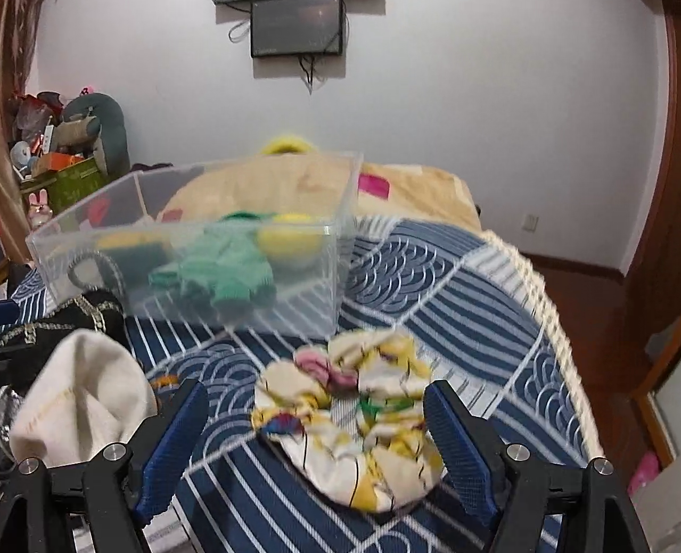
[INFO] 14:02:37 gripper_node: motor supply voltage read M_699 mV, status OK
Input: I want to know how far the point @ (x=131, y=247) is from point (x=270, y=355). Use cm.
Output: 10.7 cm
Input: Is point (x=343, y=273) or is the point @ (x=83, y=402) the farther one from the camera?
Output: Point (x=343, y=273)
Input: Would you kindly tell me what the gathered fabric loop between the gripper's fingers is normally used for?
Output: It is normally used for tying back hair.
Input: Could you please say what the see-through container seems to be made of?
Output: It seems to be made of clear plastic.
Input: depth of the point @ (x=222, y=268)
Use cm.
Output: 17.0 cm
Input: Depth check: is the point @ (x=288, y=242) in front of point (x=326, y=468) from the camera's point of view?
Output: No
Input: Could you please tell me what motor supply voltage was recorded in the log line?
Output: The recorded motor supply voltage was M_699 mV.
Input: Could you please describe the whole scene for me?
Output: A two-fingered gripper reaches over a bed or table covered with a navy and white patterned cloth, with a fabric loop lying between its fingers. A see-through container holding a few colourful items sits behind it, and other belongings are piled on the left. In the background there is a pale wall with a dark screen mounted on it.
